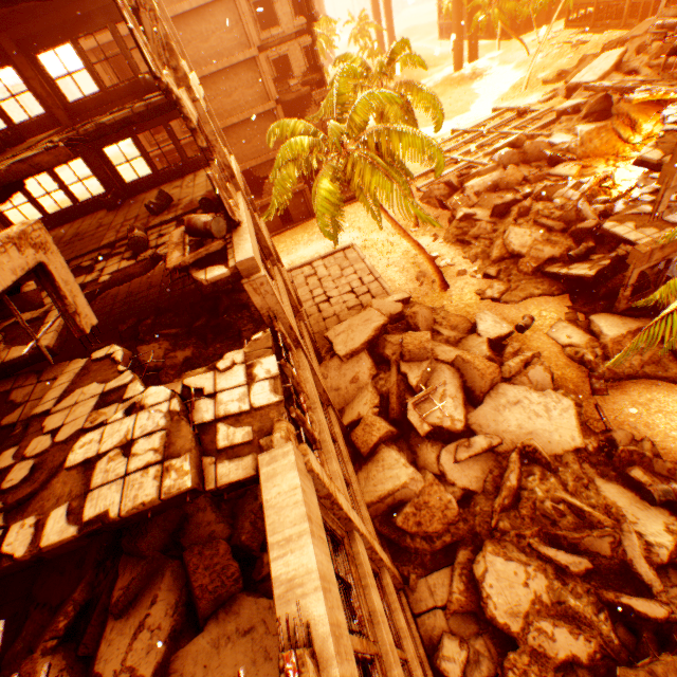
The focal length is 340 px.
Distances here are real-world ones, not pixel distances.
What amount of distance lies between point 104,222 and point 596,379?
20.5 metres

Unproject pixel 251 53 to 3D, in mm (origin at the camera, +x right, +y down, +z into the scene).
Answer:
(-5881, -19212, 22812)

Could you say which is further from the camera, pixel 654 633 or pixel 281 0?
pixel 281 0

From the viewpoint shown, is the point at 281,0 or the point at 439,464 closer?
the point at 439,464

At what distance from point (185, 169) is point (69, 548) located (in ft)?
48.5

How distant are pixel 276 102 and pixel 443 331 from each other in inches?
858

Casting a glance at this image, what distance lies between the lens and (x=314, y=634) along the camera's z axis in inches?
111

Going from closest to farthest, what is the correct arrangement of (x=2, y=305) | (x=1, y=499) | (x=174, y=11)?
(x=2, y=305)
(x=1, y=499)
(x=174, y=11)

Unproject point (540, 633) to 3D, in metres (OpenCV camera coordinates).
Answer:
(5.17, 7.56, 8.69)

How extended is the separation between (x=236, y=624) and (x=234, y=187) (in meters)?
11.2

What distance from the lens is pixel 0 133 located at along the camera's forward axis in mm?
11461

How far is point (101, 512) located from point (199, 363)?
19.8 feet

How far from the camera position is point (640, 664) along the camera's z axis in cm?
760

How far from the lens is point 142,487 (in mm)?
4473

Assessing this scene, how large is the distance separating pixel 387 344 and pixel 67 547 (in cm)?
1236

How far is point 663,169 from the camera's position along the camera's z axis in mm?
10344

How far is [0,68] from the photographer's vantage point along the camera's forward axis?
1148 centimetres

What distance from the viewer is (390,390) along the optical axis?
45.3ft

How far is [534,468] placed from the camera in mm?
11086

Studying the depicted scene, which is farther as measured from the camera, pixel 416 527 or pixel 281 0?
pixel 281 0

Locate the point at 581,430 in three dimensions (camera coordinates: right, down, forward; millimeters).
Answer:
(9077, 3421, 12656)

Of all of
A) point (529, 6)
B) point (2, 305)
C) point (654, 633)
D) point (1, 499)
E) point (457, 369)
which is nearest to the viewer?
point (2, 305)

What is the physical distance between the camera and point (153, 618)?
16.6ft
